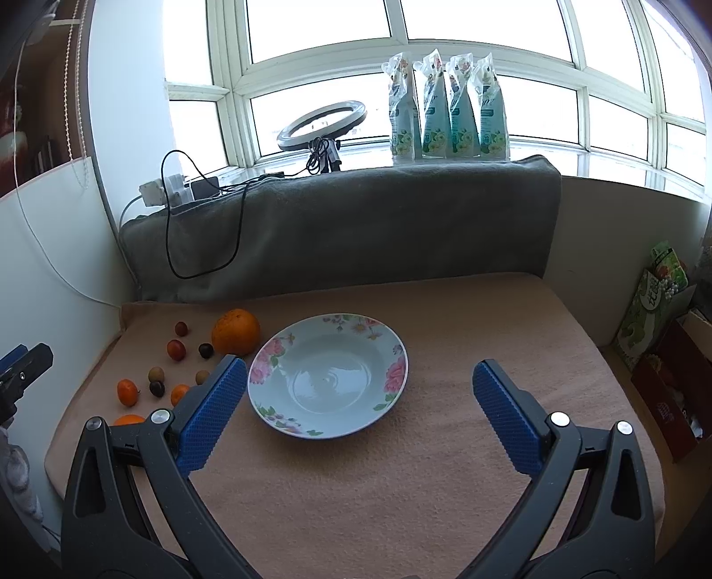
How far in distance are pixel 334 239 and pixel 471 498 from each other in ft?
1.180

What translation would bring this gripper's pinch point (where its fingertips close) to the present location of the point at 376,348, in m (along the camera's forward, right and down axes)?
(0.191, 0.022, 0.044)

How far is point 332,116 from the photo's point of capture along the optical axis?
693mm

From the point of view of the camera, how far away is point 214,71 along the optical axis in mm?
786

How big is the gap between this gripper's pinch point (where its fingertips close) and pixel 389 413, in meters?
0.165

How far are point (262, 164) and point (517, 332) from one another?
112.9 cm

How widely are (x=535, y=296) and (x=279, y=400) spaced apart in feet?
1.278

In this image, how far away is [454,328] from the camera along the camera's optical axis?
345mm

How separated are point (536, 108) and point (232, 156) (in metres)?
1.377

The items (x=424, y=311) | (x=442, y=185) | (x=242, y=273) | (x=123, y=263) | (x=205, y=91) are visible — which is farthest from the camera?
(x=205, y=91)

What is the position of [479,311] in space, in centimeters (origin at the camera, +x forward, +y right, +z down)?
(36.3, 17.3, 4.3)

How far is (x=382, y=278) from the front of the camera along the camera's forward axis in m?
0.438

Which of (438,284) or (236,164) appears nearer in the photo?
(438,284)

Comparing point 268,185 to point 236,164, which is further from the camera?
point 236,164

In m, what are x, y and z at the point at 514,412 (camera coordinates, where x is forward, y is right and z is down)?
(0.070, 0.050, 0.042)

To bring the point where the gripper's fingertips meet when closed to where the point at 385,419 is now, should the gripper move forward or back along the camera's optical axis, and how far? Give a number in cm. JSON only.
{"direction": "forward", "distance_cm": 12.3}

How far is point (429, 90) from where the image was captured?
0.430m

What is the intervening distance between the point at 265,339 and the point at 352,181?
0.257m

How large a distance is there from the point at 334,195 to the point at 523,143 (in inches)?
41.68

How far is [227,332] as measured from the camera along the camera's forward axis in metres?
0.335

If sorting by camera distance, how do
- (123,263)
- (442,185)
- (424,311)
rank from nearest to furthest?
(442,185)
(424,311)
(123,263)

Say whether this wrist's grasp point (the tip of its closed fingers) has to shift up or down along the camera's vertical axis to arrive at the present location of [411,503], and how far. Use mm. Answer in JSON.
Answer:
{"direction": "down", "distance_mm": 148}

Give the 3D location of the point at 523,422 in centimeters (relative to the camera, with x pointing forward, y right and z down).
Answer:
(6.4, 5.0, 4.3)

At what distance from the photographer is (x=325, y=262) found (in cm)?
41.6

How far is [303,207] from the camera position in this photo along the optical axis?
369 mm

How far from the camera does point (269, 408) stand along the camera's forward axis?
0.837ft

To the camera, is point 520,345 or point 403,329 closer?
point 520,345
